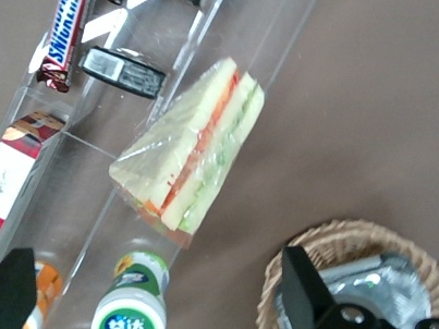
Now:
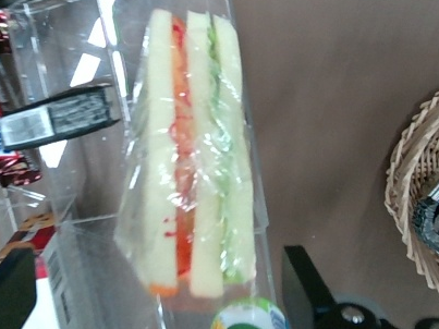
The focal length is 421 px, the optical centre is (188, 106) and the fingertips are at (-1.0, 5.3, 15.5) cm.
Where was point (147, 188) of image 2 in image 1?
[171, 154]
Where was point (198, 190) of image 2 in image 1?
[193, 172]
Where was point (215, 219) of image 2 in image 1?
[192, 192]
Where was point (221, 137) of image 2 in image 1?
[221, 155]
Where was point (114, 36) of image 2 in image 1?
[193, 52]
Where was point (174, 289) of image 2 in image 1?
[157, 211]
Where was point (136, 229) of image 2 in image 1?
[151, 170]
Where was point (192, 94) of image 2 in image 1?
[220, 121]
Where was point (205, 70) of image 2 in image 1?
[234, 112]
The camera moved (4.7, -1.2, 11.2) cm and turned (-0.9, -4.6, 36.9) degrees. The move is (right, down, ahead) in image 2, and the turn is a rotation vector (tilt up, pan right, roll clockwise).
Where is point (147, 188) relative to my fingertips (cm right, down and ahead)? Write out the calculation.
Match in image 1: (171, 154)
Lens distortion: small
With the camera's turn undone = (171, 154) rotated by (0.9, 4.6, -36.9) degrees = (233, 138)
Parallax in x = 233 - 147 = 86 px
Pixels from centre = 233 - 188 = 45 px
Depth = (focal length * move right - pixels from centre * move ahead) / parallax = (421 * 4.7 - 45 * 11.2) / 86 = (1978.7 - 504) / 86 = 1474.7 / 86 = 17.1 cm
Right of the camera = (x - centre x) * depth / focal length = (147 - 188) * 17.1 / 421 = -1.7 cm
Down from the camera = (y - centre y) * depth / focal length = (188 - 106) * 17.1 / 421 = 3.3 cm
Offset = (right, down, depth) - fingertips = (-1.7, 3.3, 17.1) - (-1.0, 5.3, 15.5) = (-0.7, -2.0, 1.6) cm
Between the fingers? no
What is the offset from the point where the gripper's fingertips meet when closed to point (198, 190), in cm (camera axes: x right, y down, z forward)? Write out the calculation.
Match in image 1: (193, 172)
Lens distortion: small
With the camera's turn undone = (193, 172) rotated by (0.9, 4.6, -36.9) degrees = (261, 139)
Parallax in x = 261 - 198 = 63 px
Pixels from centre = 261 - 188 = 73 px
Depth = (focal length * move right - pixels from centre * move ahead) / parallax = (421 * 4.7 - 73 * 11.2) / 63 = (1978.7 - 817.6) / 63 = 1161.1 / 63 = 18.4 cm
Right of the camera = (x - centre x) * depth / focal length = (198 - 188) * 18.4 / 421 = 0.4 cm
Down from the camera = (y - centre y) * depth / focal length = (190 - 106) * 18.4 / 421 = 3.7 cm
Offset = (right, down, depth) - fingertips = (0.4, 3.7, 18.4) - (-1.0, 5.3, 15.5) = (1.4, -1.6, 2.9) cm
Between the fingers? no
